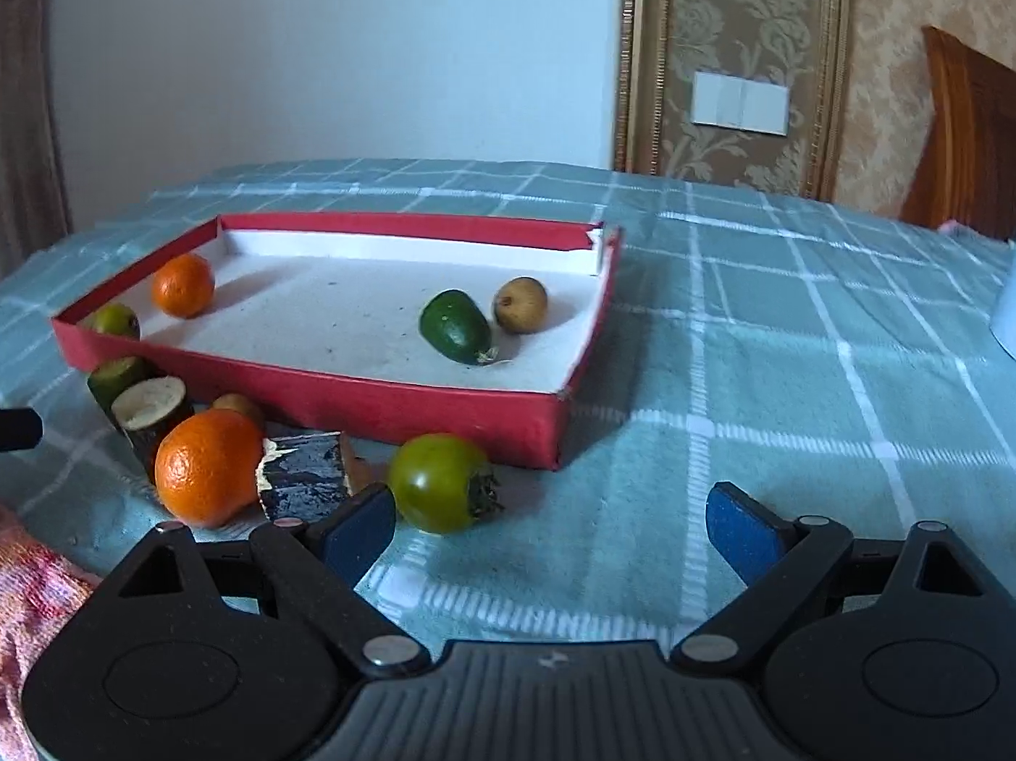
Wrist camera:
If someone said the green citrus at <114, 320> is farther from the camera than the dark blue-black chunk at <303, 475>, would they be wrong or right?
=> right
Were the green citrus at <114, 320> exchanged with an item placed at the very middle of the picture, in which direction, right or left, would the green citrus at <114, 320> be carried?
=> right
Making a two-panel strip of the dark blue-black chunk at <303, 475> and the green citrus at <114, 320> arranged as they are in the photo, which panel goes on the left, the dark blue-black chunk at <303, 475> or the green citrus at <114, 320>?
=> the green citrus
